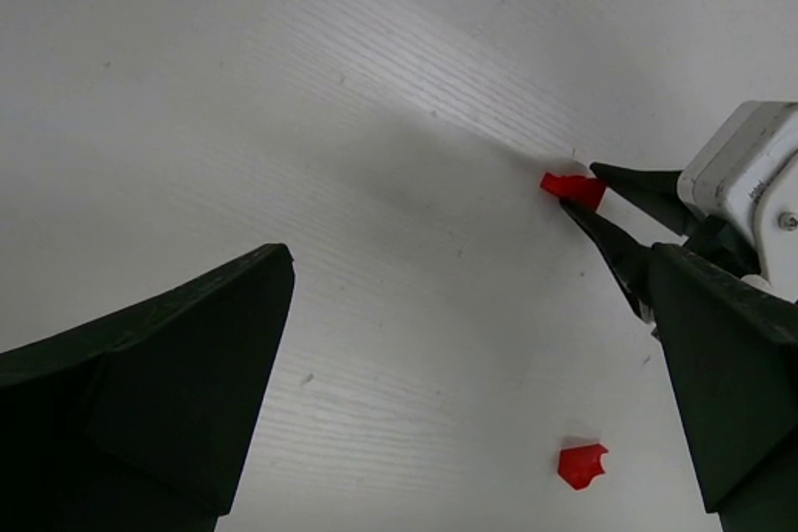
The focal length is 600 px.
how wide the red scrap at x=580, y=466 is, in mm? Leave out the unit.
28

depth of the red scrap at x=580, y=466
(in mm) Leave out the unit.
368

